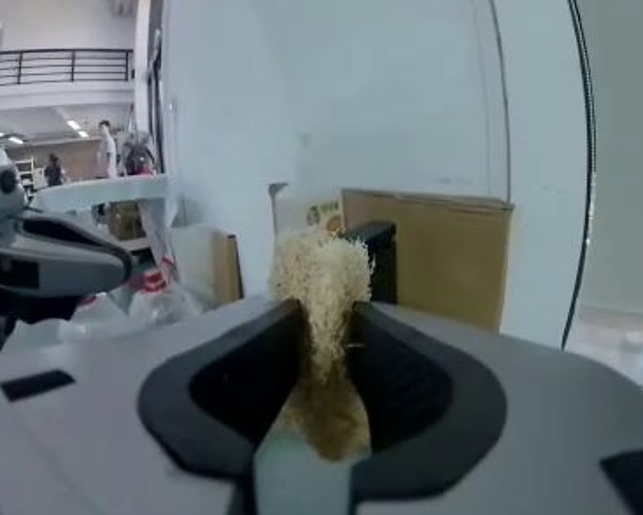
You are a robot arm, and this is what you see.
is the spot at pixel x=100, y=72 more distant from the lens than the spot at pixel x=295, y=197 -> yes
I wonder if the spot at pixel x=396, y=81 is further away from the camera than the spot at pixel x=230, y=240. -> no
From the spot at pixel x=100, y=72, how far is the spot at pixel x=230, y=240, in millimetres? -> 5702 millimeters
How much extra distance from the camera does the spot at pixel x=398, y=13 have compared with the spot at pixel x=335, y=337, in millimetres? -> 199 millimeters
